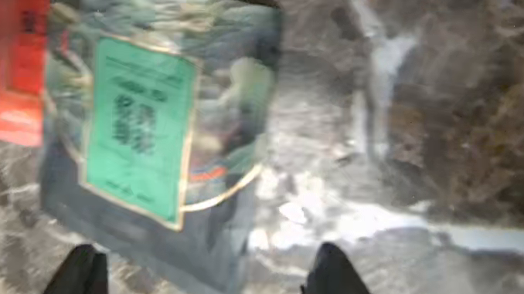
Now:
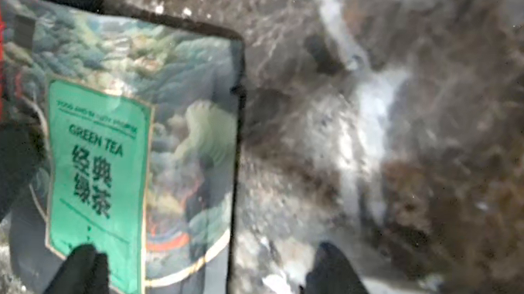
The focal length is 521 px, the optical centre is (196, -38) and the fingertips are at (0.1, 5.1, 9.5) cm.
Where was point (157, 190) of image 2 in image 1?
[200, 131]
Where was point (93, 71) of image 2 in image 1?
[143, 30]
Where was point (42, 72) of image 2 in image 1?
[89, 30]
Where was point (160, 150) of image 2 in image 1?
[204, 98]
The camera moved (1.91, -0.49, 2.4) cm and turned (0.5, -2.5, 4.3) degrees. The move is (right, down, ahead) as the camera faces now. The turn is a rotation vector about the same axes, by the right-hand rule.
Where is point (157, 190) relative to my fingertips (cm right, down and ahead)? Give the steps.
Same point in image 1: (200, 131)
Lens distortion: small
With the camera's turn undone = (200, 131) rotated by (-0.5, 2.5, -4.3) degrees = (236, 135)
Parallax in x = 236 - 157 = 79 px
Pixels from centre = 236 - 196 = 40 px
Depth = (focal length * move right - pixels from centre * move ahead) / parallax = (521 * 1.91 - 40 * 2.4) / 79 = (995.11 - 96) / 79 = 899.11 / 79 = 11.4 cm
Right of the camera ≈ -0.9 cm
Down from the camera ≈ 4.7 cm
From the fingertips = (right, down, depth) - fingertips = (-0.9, 4.7, 11.4) - (0.1, 5.1, 9.5) = (-1.0, -0.4, 1.9) cm
Between the fingers? no
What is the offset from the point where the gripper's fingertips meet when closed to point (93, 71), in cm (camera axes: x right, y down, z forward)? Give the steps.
Same point in image 1: (143, 30)
Lens distortion: small
With the camera's turn undone = (143, 30) rotated by (-0.5, 2.5, -4.3) degrees = (171, 37)
Parallax in x = 171 - 93 = 78 px
Pixels from centre = 171 - 196 = -25 px
Depth = (focal length * move right - pixels from centre * move ahead) / parallax = (521 * 1.91 - (-25) * 2.4) / 78 = (995.11 - (-60)) / 78 = 1055.11 / 78 = 13.5 cm
Right of the camera ≈ -2.7 cm
Down from the camera ≈ 2.6 cm
From the fingertips = (right, down, depth) - fingertips = (-2.7, 2.6, 13.5) - (0.1, 5.1, 9.5) = (-2.8, -2.5, 4.0) cm
Between the fingers? no
